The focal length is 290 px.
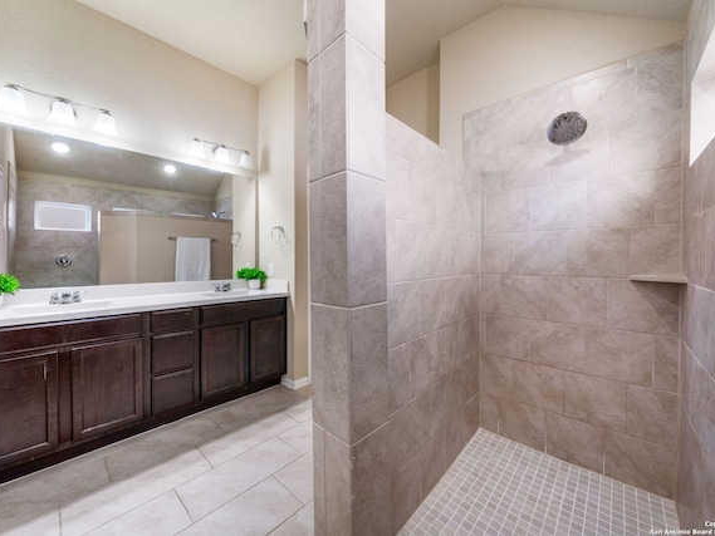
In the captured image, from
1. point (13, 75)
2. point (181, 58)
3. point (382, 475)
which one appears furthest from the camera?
point (181, 58)

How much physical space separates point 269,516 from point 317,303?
1.17 metres

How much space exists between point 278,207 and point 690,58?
2.85 meters

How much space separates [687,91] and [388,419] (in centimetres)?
210

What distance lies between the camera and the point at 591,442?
1707 mm

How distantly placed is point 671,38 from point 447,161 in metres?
1.21

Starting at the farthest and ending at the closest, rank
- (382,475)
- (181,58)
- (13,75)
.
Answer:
(181,58), (13,75), (382,475)

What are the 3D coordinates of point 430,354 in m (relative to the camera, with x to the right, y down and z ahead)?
(0.38, 0.45, 1.54)

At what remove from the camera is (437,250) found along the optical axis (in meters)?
1.61

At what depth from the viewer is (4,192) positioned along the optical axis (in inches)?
75.4

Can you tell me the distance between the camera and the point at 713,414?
1.02 meters

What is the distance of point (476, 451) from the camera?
1.89m

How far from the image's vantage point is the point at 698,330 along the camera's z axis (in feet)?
3.96

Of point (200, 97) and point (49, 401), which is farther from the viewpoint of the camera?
point (200, 97)

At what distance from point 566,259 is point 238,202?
289cm

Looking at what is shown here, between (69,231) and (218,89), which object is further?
(218,89)

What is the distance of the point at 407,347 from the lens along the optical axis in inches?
54.4

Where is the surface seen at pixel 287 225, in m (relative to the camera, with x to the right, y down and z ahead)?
(-0.69, -0.42, 2.87)

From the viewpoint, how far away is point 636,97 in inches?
62.2

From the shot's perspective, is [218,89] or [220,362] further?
[218,89]

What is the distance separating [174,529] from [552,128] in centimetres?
284

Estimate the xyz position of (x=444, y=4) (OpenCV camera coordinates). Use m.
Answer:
(0.60, -1.82, 2.03)

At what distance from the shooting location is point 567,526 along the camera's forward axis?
135cm
